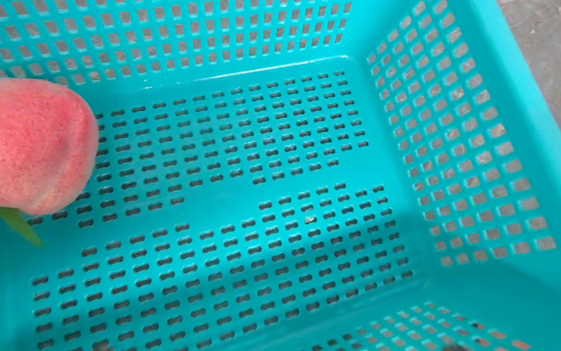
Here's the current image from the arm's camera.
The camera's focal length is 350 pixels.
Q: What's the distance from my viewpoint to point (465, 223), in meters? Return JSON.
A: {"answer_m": 0.233}
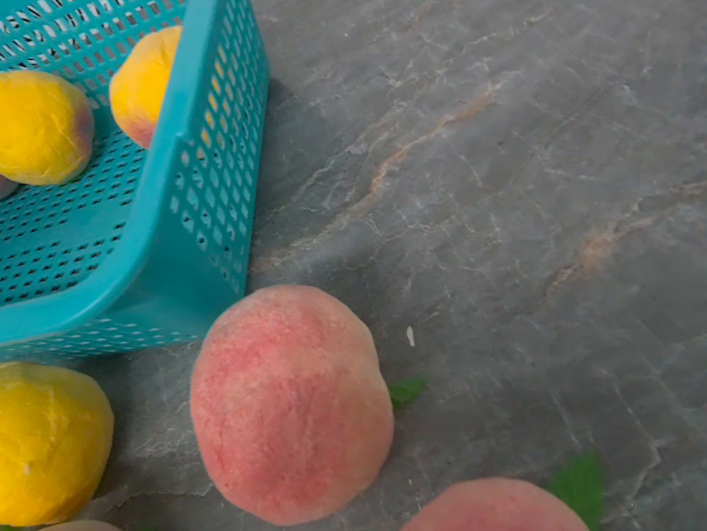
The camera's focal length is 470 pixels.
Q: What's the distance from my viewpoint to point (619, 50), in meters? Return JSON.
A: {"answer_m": 0.237}
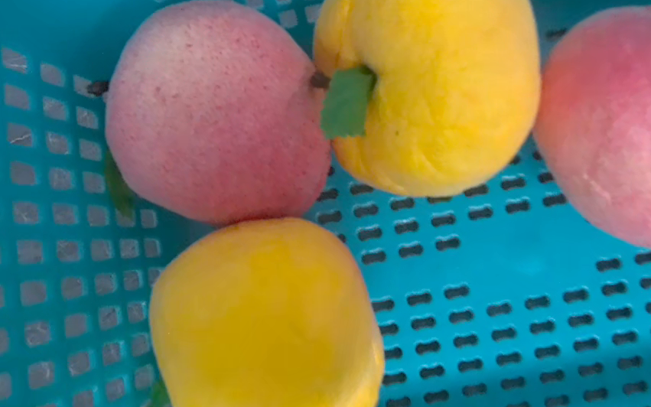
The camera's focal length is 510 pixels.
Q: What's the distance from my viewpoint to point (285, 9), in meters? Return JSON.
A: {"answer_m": 0.192}
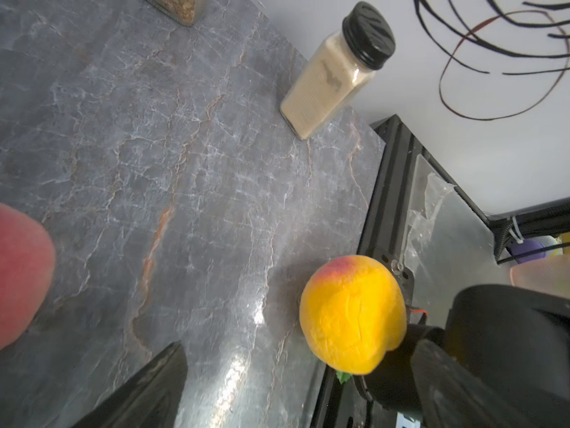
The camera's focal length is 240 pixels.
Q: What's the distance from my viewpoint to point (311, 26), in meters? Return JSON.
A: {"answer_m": 0.321}
